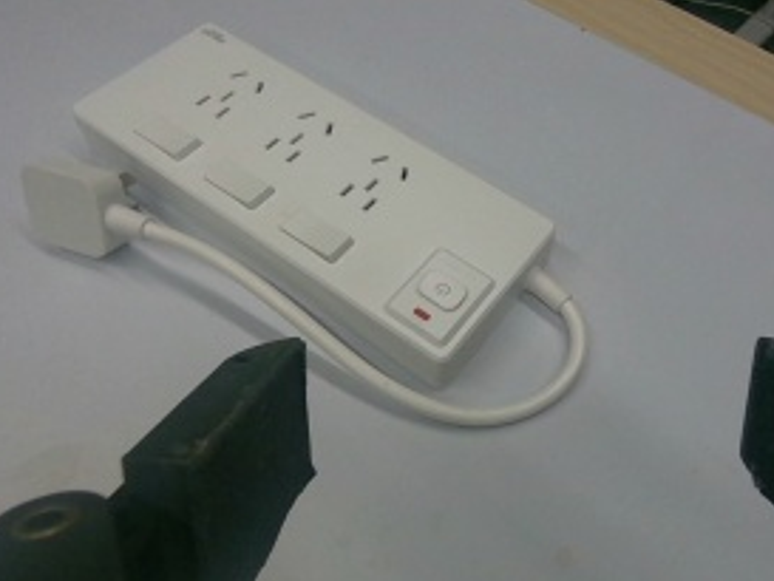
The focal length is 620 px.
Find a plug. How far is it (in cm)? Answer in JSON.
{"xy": [72, 188], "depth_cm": 24.6}
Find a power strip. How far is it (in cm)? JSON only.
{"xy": [355, 216], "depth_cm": 26.1}
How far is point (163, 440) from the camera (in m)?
0.070
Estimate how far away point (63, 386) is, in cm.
24.0
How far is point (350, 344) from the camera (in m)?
0.259
